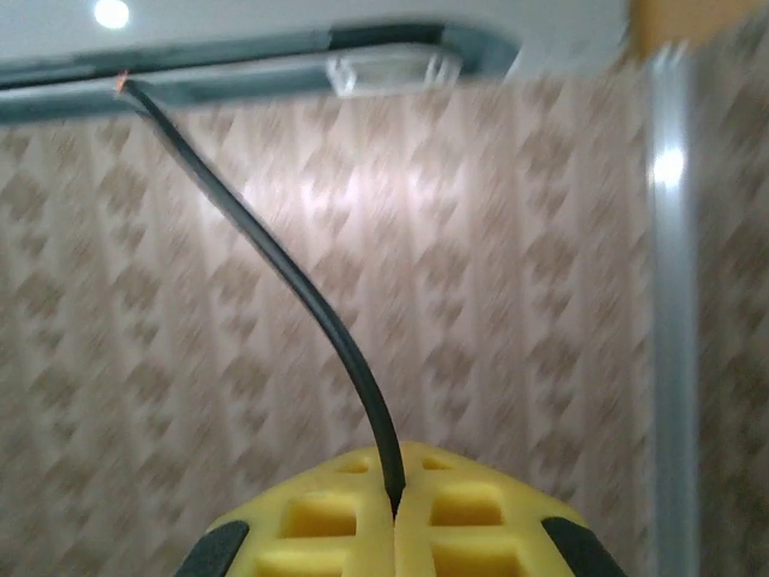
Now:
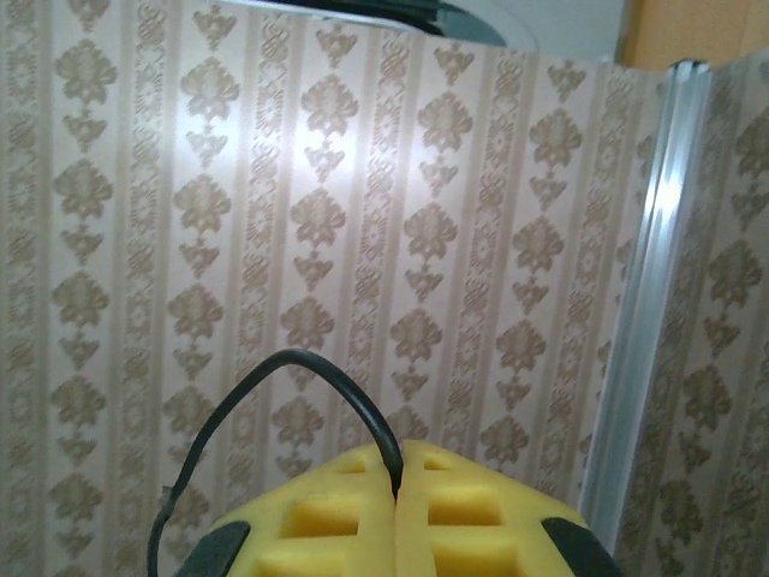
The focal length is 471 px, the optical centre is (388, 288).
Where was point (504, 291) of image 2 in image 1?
[525, 308]
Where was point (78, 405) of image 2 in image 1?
[162, 476]
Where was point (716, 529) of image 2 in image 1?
out of view
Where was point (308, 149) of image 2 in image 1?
[316, 214]
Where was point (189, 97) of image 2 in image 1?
[207, 192]
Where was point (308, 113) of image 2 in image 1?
[310, 183]
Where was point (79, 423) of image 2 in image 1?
[166, 492]
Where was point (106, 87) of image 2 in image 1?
[139, 199]
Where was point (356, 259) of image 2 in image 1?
[379, 303]
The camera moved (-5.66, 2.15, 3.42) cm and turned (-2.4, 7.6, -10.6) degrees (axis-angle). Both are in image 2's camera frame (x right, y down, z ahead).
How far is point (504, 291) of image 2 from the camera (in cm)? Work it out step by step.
In image 1: (525, 308)
Lens distortion: small
Without the rotation = (525, 308) rotated by (2.4, -7.6, 10.6) degrees = (456, 307)
Disparity in x = 456 − 504 = -48 px
Pixels from centre = 456 − 388 = 68 px
Depth = (focal length × move right − pixels from centre × move ahead) ÷ disparity = (471 × (-5.66) − 68 × 3.42) ÷ (-48) = (-2665.86 − 232.56) ÷ (-48) = -2898.42 ÷ (-48) = 60.4 cm
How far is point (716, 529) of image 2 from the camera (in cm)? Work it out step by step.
In image 1: out of view, so can't triangulate
Depth by eye ≈ 46.8 cm
